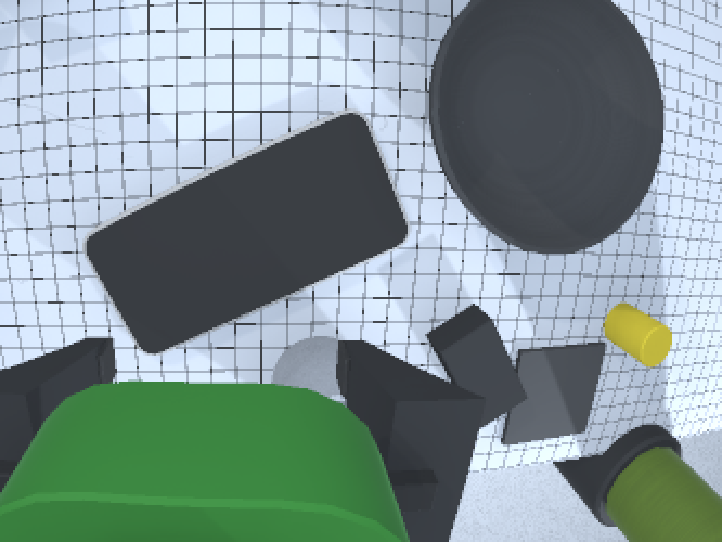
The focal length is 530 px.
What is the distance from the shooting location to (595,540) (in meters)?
1.383

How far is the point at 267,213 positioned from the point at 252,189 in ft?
0.045

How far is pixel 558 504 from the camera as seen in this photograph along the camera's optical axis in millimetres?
1283

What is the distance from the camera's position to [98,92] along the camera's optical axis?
0.732 feet

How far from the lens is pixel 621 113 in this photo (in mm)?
265

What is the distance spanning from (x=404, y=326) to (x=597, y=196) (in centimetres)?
13.1

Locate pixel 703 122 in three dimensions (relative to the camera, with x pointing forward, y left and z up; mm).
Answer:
(301, -237, 103)

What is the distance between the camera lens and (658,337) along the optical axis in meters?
0.285

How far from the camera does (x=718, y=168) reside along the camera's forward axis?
0.314 m

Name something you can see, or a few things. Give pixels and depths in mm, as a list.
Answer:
- bowl (547, 113): 272 mm
- phone (250, 233): 251 mm
- tile (553, 391): 324 mm
- box (478, 360): 279 mm

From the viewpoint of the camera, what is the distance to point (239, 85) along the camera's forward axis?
0.238m

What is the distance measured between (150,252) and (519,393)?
216mm

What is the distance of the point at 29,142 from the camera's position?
0.221m

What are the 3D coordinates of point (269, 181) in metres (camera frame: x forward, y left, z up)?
(0.246, 0.043, 0.043)
